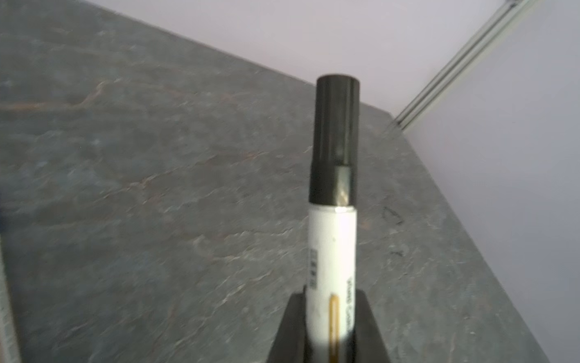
Distance between the black-capped pen near (331,251) and the point at (346,328) please
Answer in mm. Roughly is fine. Return JSON.
=> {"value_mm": 19}
Estimate the distance between the camera and the black-capped pen near (331,251). Answer in mm. Roughly is fine. Return JSON.
=> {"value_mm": 74}
Estimate the distance between the camera and the point at (40,334). Answer in mm. Roughly is fine. Return JSON.
=> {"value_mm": 184}
What depth would a depth sensor at the camera report for the point at (457,218) (mm)? Roughly is fine. Return JSON.
=> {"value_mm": 561}
